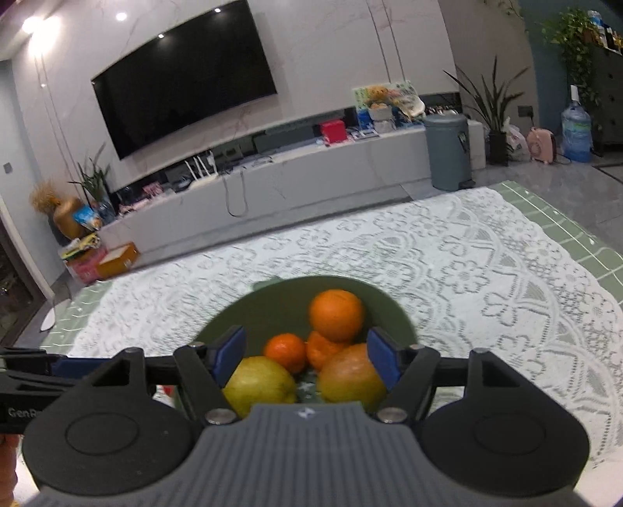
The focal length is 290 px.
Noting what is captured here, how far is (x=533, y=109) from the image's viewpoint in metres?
1.532

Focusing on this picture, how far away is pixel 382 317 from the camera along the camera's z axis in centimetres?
24.2

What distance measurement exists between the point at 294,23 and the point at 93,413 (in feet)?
6.517

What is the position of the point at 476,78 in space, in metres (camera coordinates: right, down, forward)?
(1.158, -1.252, 1.452)

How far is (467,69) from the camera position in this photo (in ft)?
4.680

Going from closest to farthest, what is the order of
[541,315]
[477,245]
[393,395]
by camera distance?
[393,395] < [541,315] < [477,245]

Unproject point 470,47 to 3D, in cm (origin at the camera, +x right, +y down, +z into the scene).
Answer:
(111.0, -145.5, 134.0)

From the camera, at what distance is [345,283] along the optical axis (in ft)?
0.882

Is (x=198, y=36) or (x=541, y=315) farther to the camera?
(x=198, y=36)

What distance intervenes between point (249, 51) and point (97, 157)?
142.0cm

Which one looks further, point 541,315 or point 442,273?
point 442,273

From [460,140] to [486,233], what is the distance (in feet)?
3.874

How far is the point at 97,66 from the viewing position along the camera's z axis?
4.491 ft

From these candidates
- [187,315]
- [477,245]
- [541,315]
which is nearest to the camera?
[541,315]

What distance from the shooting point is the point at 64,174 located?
5.875 ft

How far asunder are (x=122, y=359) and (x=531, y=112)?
2633 mm

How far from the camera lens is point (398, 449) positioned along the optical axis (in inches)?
1.76

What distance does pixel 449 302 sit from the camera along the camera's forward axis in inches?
12.29

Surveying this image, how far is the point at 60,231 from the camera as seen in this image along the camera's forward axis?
1.866m

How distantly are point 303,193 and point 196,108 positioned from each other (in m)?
0.892

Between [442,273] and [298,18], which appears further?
[298,18]

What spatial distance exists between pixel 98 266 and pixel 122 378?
2.287m

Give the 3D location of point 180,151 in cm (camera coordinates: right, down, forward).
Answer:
(-88.4, -77.5, 179.9)
